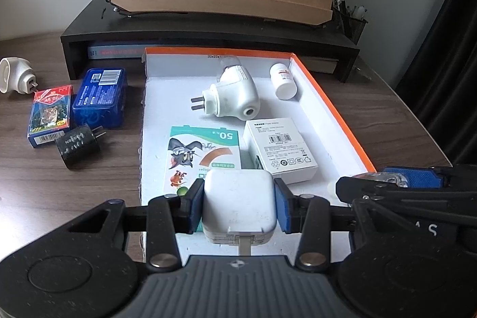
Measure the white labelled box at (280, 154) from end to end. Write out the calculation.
Physical span ≈ 8.0 cm
Opposite edges: (262, 119), (295, 182)
Span in pixels = √((295 - 262)² + (182 - 119)²) = 71 px
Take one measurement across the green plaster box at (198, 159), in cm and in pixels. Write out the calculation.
Physical span ≈ 6.9 cm
Opposite edges: (165, 159), (240, 161)
Span in pixels = √((240 - 165)² + (161 - 159)²) = 75 px
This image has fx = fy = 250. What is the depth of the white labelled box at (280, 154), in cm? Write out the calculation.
Distance from the camera = focal length × physical span / span in pixels = 250 × 8.0 / 71 = 28.2 cm
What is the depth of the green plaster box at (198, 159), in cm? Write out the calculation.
Distance from the camera = focal length × physical span / span in pixels = 250 × 6.9 / 75 = 23.0 cm
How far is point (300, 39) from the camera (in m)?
0.376
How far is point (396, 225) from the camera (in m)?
0.074
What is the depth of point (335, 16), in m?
0.543
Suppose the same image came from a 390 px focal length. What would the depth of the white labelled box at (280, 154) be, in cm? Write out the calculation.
Distance from the camera = focal length × physical span / span in pixels = 390 × 8.0 / 71 = 43.9 cm
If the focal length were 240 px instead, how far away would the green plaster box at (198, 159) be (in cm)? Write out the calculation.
Distance from the camera = focal length × physical span / span in pixels = 240 × 6.9 / 75 = 22.1 cm
